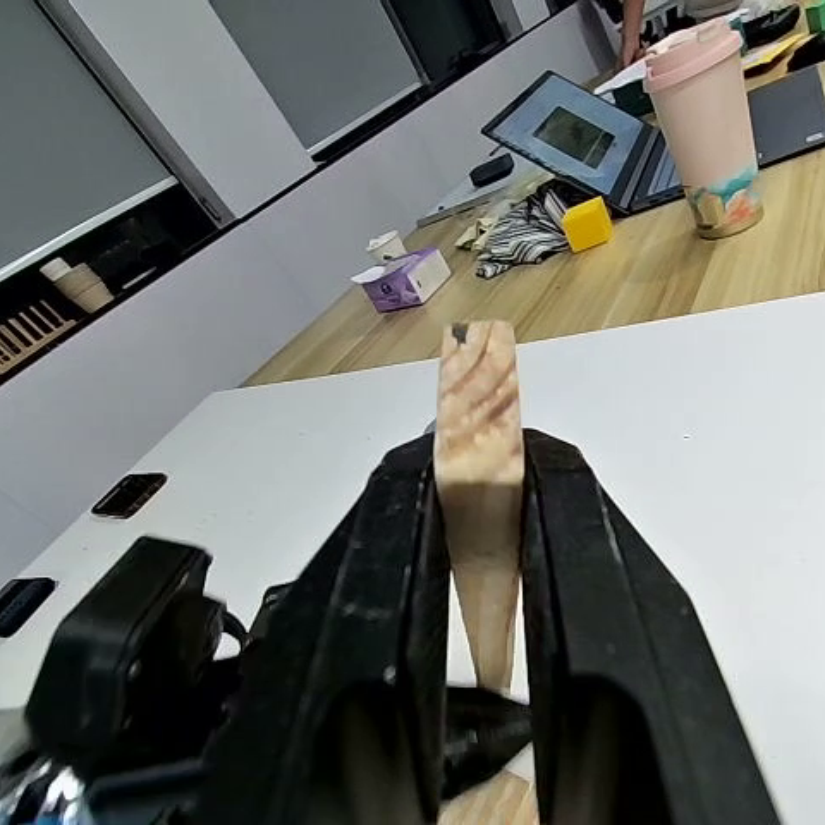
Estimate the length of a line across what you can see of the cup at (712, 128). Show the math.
Physical size: about 8.1 cm
Opposite edges: (666, 135), (750, 124)
Apparent size = sqrt((750 - 666)^2 + (135 - 124)^2) = 85 px
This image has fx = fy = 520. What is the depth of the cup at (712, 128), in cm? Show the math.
Depth = focal length * physical size / apparent size = 520 * 8.1 / 85 = 49.6 cm
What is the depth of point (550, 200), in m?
0.769
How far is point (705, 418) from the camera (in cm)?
35.6
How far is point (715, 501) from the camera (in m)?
0.304
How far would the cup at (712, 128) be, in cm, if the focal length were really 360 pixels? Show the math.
Depth = focal length * physical size / apparent size = 360 * 8.1 / 85 = 34.3 cm
